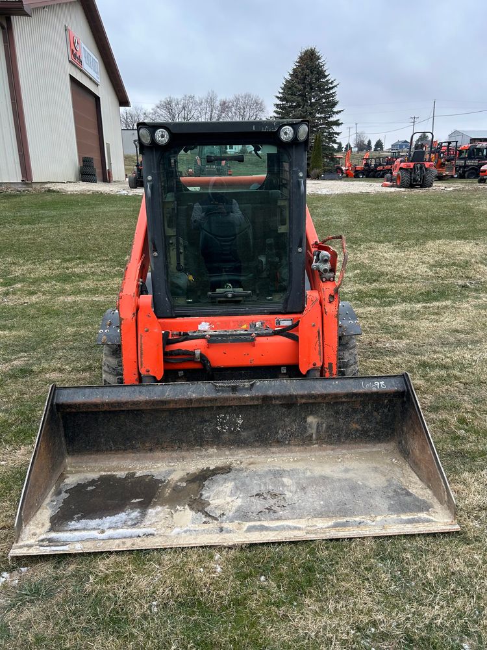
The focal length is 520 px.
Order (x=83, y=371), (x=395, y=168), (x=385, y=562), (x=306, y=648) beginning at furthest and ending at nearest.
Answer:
(x=395, y=168), (x=83, y=371), (x=385, y=562), (x=306, y=648)

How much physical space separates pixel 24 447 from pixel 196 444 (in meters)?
1.35

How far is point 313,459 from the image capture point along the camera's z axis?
3.38 metres

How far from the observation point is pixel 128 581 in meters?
2.53

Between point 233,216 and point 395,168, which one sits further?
point 395,168

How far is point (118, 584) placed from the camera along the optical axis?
2.52 meters

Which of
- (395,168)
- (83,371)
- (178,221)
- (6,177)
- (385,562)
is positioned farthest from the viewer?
(395,168)

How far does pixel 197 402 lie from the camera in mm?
3342

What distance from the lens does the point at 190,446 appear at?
3416 millimetres

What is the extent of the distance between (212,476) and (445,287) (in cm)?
668

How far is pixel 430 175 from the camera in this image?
76.1 ft

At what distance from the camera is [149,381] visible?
12.1 ft

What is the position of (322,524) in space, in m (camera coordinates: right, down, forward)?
(0.42, 1.06, 2.77)

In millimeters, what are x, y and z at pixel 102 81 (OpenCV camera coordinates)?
(-7041, -12123, 25812)

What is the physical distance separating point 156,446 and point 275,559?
1.12 meters

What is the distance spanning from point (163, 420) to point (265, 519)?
3.09 feet

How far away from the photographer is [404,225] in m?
13.5

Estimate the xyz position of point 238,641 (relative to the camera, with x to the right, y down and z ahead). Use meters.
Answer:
(-0.02, 1.37, 2.24)

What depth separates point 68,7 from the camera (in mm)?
20688

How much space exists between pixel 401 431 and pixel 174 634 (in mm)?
1868

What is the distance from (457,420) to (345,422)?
1218 mm

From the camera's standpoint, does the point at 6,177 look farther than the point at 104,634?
Yes

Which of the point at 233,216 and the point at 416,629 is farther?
the point at 233,216
